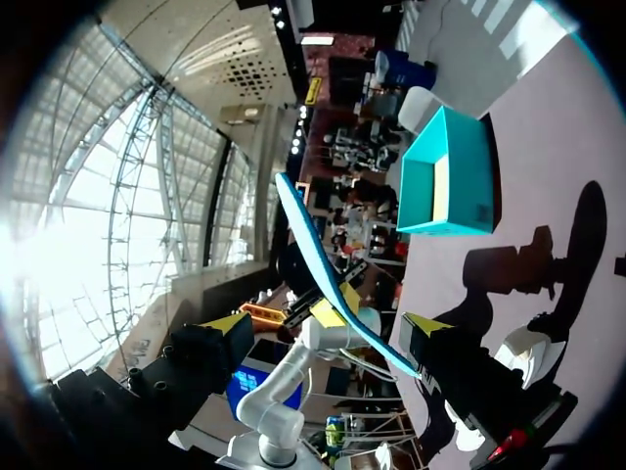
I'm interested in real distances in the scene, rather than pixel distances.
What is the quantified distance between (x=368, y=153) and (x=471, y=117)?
183.63 inches

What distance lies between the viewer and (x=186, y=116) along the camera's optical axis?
146.21 inches

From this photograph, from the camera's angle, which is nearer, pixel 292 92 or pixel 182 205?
pixel 182 205

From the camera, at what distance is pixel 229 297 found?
5770 millimetres

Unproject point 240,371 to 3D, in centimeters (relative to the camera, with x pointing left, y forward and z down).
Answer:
(63.0, 118.5, 94.9)

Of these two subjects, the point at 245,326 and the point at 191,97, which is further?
the point at 191,97

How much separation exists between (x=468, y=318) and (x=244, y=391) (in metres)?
1.646

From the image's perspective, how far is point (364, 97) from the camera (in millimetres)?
4561

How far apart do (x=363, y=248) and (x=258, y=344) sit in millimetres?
3224

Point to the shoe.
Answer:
(523, 352)

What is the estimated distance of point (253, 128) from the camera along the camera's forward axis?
17.956 feet

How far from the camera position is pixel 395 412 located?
1.650m

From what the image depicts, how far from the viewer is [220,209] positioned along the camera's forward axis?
551.6cm

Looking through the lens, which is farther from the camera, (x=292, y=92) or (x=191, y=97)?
(x=292, y=92)

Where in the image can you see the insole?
(297, 220)

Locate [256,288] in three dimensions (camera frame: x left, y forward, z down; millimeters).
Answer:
(2492, 6920, 1686)

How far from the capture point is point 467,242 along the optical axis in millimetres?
469

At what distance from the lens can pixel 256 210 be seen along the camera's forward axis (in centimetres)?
661.5

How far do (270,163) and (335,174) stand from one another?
2.211m
